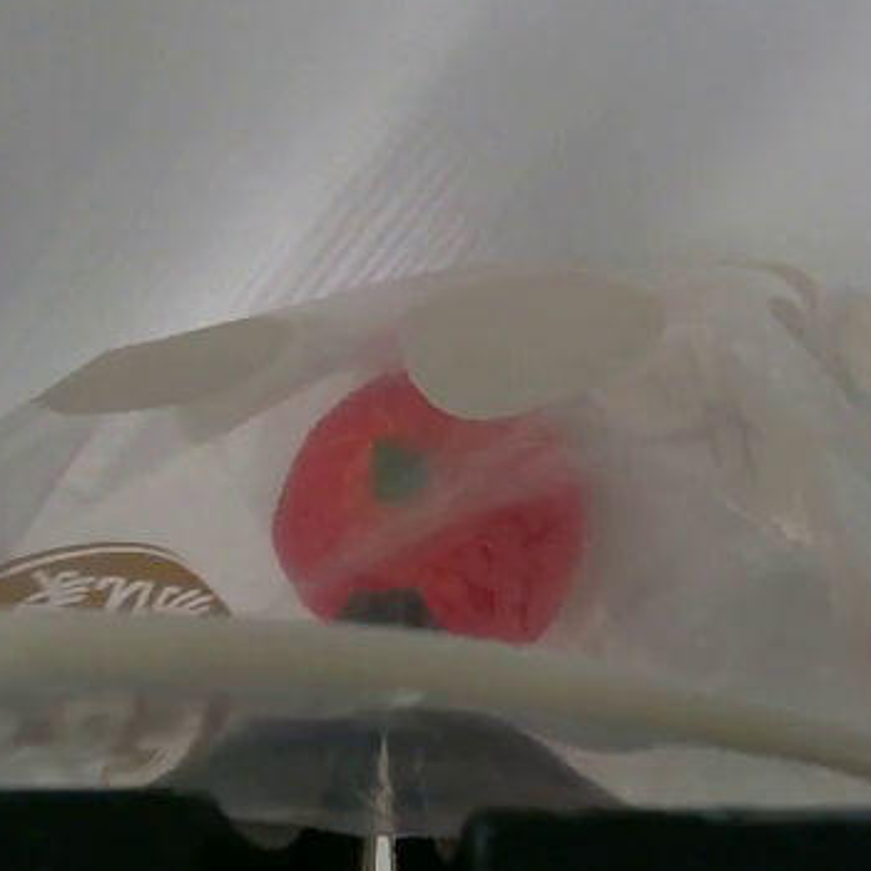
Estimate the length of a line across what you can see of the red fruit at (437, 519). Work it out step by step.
Actual span ≈ 7.9 cm
Endpoints: (290, 469), (577, 568)
Span in the image = sqrt((577 - 290)^2 + (568 - 469)^2) = 304 px
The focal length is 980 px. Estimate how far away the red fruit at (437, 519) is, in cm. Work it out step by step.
Depth = focal length * actual span / span in the image = 980 * 7.9 / 304 = 25.5 cm
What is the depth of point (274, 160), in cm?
26.8
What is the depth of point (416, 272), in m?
0.252
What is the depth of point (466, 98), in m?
0.249
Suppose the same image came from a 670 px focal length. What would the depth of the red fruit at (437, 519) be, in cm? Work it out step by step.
Depth = focal length * actual span / span in the image = 670 * 7.9 / 304 = 17.4 cm
